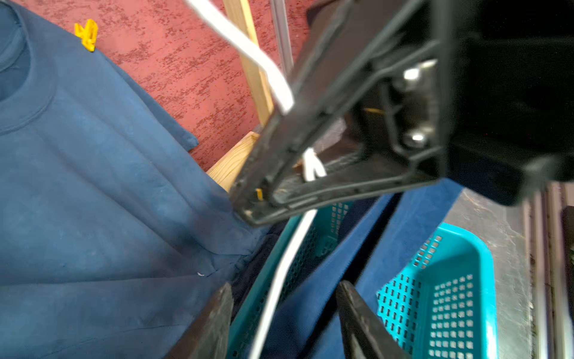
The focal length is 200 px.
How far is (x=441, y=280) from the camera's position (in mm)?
306

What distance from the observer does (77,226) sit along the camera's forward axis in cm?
18.1

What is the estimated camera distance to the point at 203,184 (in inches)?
15.59

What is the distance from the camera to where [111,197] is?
232 mm

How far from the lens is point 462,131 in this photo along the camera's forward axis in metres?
0.067

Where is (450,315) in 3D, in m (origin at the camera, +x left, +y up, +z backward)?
(-0.217, -0.168, -0.264)

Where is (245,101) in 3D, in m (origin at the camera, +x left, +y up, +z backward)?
(0.128, 0.234, -0.660)

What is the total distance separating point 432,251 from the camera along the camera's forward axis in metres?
0.312

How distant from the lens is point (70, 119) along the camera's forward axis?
218mm

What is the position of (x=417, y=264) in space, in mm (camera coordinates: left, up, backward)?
(-225, -137, -340)

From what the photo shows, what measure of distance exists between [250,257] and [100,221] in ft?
0.779

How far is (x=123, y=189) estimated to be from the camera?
0.841 feet

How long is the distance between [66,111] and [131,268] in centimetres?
17.3

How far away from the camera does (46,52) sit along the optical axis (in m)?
0.219

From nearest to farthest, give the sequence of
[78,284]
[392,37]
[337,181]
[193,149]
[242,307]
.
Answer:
[392,37], [337,181], [78,284], [242,307], [193,149]

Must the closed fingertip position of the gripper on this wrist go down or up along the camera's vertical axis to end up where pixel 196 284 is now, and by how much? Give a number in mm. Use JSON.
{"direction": "down", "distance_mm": 71}

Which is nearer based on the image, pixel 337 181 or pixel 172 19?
pixel 337 181

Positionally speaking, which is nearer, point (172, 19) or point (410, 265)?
point (410, 265)

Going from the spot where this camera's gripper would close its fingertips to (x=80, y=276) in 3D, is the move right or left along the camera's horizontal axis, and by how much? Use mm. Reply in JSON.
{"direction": "left", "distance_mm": 175}

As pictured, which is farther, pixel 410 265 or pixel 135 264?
pixel 410 265

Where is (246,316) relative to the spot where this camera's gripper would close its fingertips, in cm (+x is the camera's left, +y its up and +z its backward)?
(5.0, -11.8, -16.8)

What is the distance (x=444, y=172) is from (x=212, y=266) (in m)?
0.362

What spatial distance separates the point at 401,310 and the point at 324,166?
1.165 feet

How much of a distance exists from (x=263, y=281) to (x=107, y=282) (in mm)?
174

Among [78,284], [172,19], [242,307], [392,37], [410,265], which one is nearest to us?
[392,37]

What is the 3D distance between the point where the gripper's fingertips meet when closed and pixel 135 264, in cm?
20.2

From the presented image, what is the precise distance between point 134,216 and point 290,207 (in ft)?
0.843
